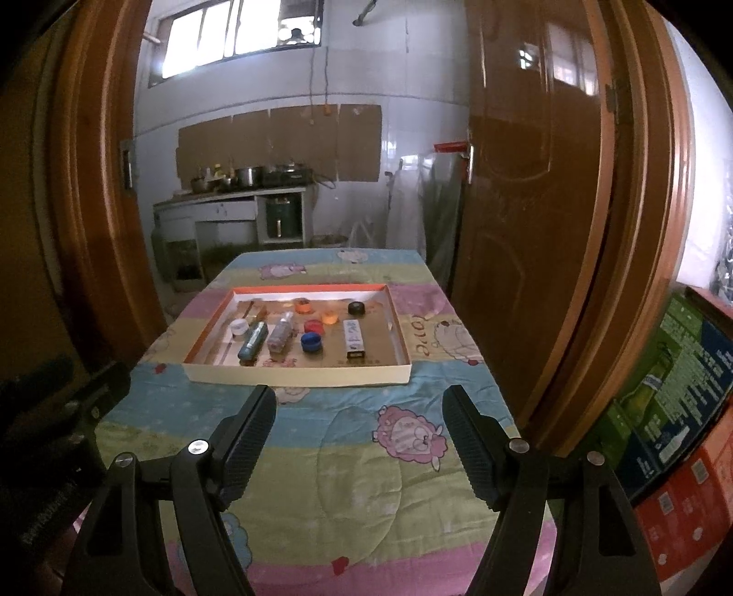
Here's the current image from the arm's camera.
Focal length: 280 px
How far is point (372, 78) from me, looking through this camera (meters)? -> 1.669 meters.
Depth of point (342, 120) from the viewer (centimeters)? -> 185.1 centimeters.
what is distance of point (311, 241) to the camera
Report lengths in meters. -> 2.097 meters.
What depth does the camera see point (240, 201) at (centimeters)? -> 165.9 centimeters.
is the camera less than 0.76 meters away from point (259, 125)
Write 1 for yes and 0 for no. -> 0
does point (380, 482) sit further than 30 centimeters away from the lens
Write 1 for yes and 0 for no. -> 0
